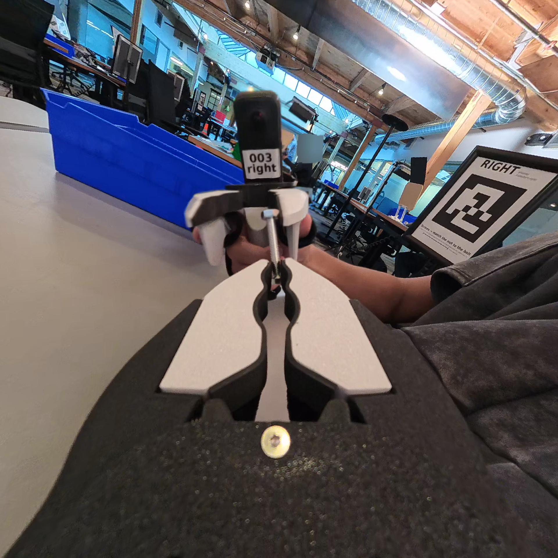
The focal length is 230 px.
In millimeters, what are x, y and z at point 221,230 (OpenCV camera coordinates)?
(-49, -42, 202)

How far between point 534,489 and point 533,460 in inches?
0.99

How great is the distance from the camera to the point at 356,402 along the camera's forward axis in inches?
2.37

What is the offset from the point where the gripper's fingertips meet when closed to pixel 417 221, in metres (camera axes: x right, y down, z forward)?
(0.457, -0.180, 0.629)

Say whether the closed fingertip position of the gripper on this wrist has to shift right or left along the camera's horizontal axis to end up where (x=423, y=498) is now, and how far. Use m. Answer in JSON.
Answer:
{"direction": "right", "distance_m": 0.027}

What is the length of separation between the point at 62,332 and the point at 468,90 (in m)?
5.141

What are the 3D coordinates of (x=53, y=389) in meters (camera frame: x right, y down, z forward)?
(-0.133, 0.065, 0.139)

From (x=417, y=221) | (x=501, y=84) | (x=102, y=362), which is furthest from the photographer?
(x=501, y=84)

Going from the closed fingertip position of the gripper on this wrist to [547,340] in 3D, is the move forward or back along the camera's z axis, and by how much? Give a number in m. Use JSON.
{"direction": "forward", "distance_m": 0.054}

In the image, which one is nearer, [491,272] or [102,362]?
[102,362]

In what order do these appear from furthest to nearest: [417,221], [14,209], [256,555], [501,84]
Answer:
[501,84], [417,221], [14,209], [256,555]

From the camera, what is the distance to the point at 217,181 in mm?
341

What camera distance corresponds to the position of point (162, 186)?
0.352 meters

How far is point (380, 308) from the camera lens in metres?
0.389

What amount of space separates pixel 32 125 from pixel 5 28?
257.2 centimetres

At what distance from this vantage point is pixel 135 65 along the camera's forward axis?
2335 millimetres

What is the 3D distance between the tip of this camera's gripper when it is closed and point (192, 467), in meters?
0.109

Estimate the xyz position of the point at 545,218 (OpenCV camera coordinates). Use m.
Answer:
(3.740, -0.843, 3.287)

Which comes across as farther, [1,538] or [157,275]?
[157,275]

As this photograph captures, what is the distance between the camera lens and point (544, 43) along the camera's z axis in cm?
234.6

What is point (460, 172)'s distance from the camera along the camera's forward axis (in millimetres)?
688

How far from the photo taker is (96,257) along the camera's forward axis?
0.245m

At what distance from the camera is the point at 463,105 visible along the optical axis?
12.507 feet

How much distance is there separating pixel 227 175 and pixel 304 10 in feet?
13.838

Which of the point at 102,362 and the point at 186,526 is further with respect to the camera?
the point at 102,362

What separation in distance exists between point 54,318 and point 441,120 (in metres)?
6.588

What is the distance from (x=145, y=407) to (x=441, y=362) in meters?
0.263
